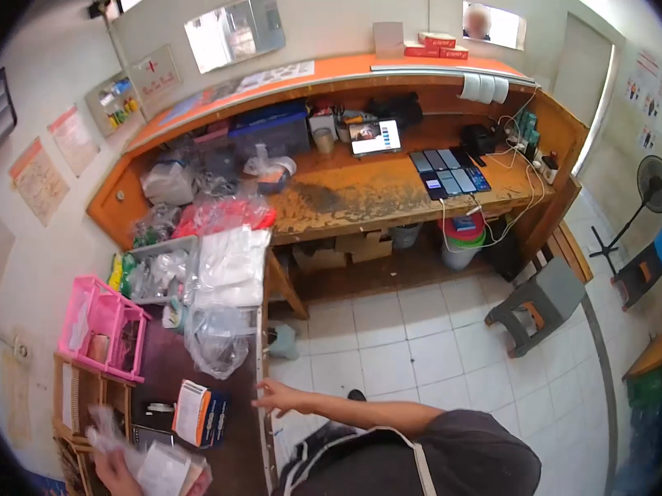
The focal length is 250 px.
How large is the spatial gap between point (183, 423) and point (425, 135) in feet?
5.225

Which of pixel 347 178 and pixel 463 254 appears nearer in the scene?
pixel 347 178

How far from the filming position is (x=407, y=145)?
119.9cm

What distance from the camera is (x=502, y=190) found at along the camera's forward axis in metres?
0.947

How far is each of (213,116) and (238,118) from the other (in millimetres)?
235

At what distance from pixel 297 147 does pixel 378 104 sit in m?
0.515

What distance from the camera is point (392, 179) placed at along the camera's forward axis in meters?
1.079

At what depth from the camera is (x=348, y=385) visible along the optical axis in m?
1.357

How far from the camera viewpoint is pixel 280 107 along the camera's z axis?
1.103 metres

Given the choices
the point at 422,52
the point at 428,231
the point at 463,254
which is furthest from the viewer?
the point at 428,231

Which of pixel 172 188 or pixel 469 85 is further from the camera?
pixel 172 188

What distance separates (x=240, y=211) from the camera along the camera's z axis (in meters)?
1.038

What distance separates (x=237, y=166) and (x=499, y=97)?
1379 mm

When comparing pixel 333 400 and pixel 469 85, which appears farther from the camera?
pixel 469 85

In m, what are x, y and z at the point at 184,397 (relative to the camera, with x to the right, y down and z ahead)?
(-0.408, 0.413, 0.524)

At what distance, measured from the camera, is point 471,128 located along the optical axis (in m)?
1.131

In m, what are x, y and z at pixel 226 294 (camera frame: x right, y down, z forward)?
(-0.353, 0.158, 0.793)

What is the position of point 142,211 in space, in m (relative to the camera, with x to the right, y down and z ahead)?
(-1.025, -0.193, 1.089)

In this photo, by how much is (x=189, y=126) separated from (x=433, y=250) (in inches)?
62.25

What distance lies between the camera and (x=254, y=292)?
80.6 centimetres

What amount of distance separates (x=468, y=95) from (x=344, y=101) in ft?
2.202

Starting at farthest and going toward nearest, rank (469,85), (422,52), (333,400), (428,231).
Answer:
(428,231) > (422,52) > (469,85) > (333,400)

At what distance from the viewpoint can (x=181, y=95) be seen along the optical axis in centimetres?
114.7
